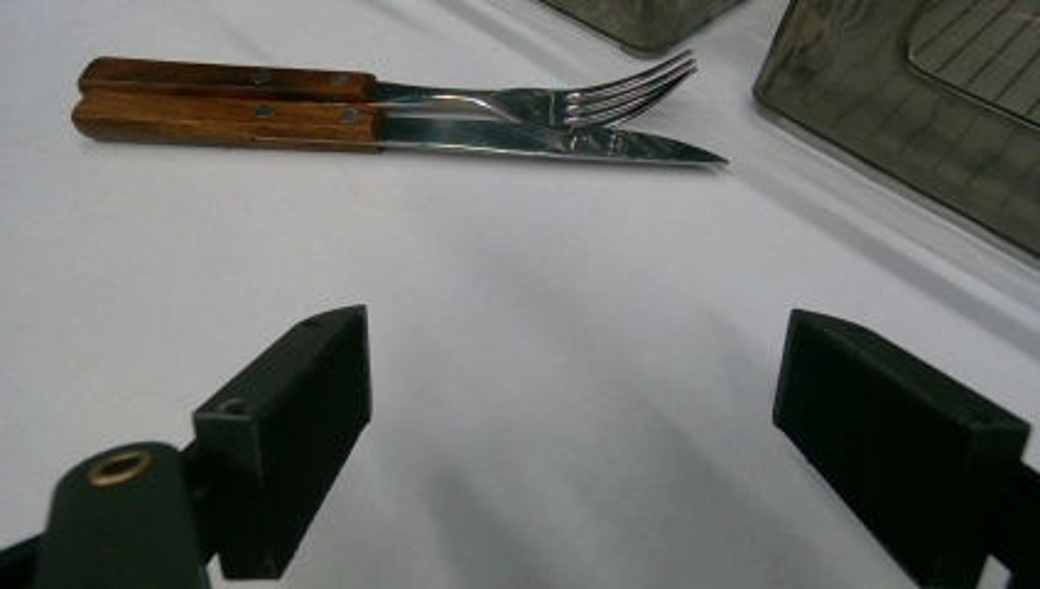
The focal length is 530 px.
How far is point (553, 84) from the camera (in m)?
0.19
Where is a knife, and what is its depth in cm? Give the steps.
Location: (405, 126)
Edges: (72, 114), (687, 144)
Apparent span = √((687 - 72)² + (144 - 114)²) = 616 px
True span ≈ 19.2 cm
Depth = focal length × true span / apparent span = 530 × 19.2 / 616 = 16.5 cm
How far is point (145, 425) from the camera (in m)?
0.12
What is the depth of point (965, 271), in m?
0.14
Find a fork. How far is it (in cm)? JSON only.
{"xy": [405, 87], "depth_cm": 17.8}
